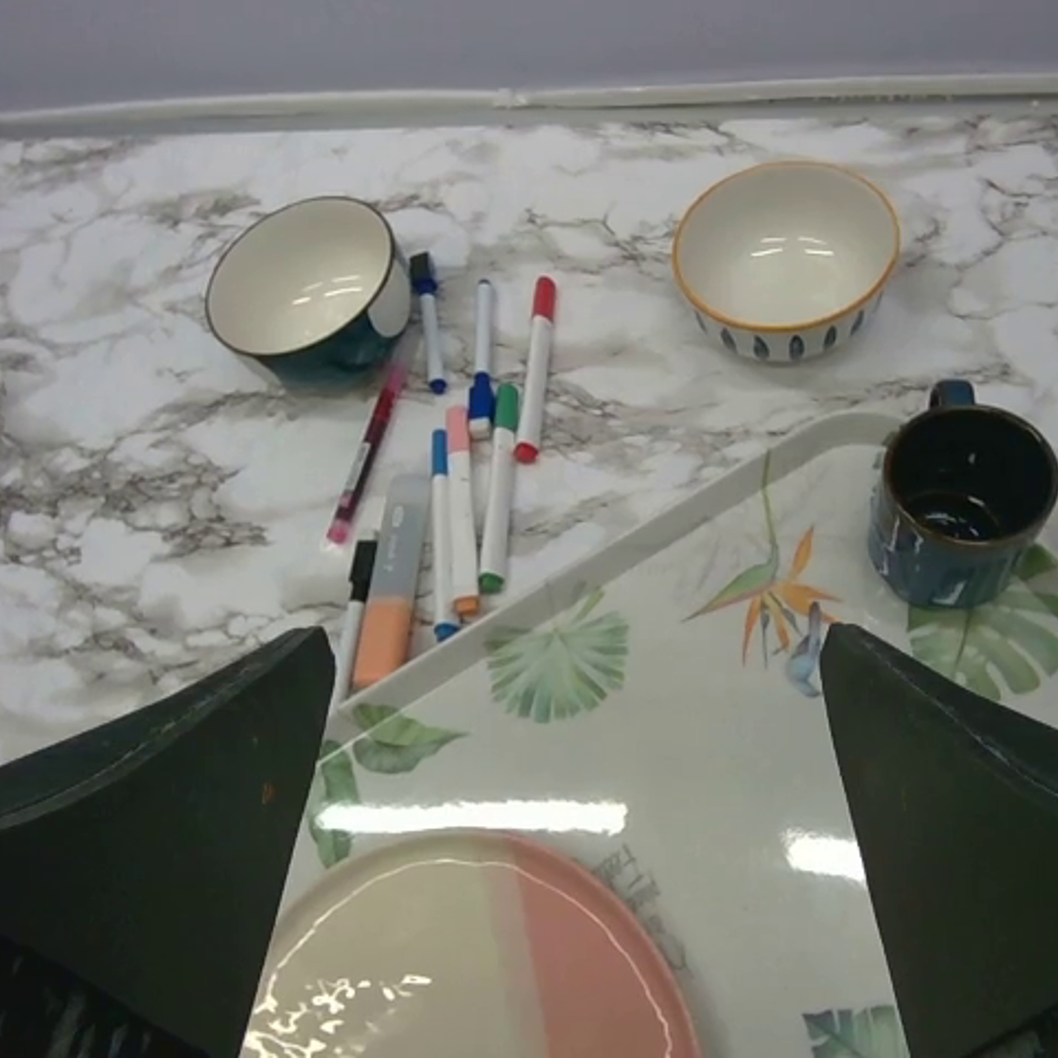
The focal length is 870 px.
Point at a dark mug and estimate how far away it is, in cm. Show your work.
Position in the image: (970, 479)
Opposite edges: (896, 592), (1012, 414)
Span in pixels = sqrt((1012 - 896)**2 + (592 - 414)**2) = 212 px
True span ~ 8.8 cm
Distance from the camera = focal length * true span / span in pixels = 870 * 8.8 / 212 = 36.1 cm
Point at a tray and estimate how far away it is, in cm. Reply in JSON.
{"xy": [629, 717], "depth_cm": 39.2}
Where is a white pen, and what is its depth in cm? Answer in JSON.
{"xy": [545, 296], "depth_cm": 51.1}
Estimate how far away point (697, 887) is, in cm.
35.4
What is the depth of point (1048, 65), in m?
0.526
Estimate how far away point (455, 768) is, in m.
0.398
